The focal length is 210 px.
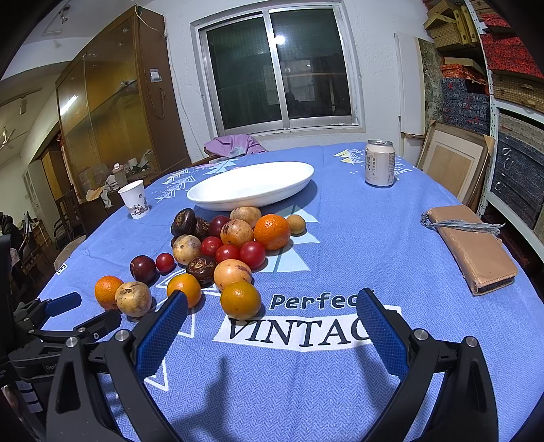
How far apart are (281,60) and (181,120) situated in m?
0.92

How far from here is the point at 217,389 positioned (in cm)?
12.5

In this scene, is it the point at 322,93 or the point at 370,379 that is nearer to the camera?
the point at 370,379

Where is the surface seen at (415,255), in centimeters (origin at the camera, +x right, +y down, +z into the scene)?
(17.4, 2.8, 21.2)

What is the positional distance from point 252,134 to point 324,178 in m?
1.28

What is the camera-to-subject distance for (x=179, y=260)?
259mm

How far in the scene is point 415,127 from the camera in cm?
116.1

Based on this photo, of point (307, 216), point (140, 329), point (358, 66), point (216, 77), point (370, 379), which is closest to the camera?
point (140, 329)

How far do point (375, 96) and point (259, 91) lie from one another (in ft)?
2.89

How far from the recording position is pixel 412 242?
23.2 centimetres

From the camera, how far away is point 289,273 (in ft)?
0.76

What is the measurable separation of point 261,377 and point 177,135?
1.69m

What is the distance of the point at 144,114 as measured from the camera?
1.00 m

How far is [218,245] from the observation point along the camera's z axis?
26.0 cm

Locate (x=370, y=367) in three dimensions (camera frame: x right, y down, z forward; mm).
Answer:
(73, 102, 121)

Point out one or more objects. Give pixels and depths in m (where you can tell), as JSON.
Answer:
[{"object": "small orange fruit", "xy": [240, 300], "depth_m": 0.173}, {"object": "brown wallet-like case", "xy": [471, 247]}, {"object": "empty white oval dish", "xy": [252, 185], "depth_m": 0.463}, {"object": "drink can", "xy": [380, 163], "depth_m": 0.354}]

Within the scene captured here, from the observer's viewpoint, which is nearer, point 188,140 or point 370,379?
point 370,379

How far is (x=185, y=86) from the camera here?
123.3cm
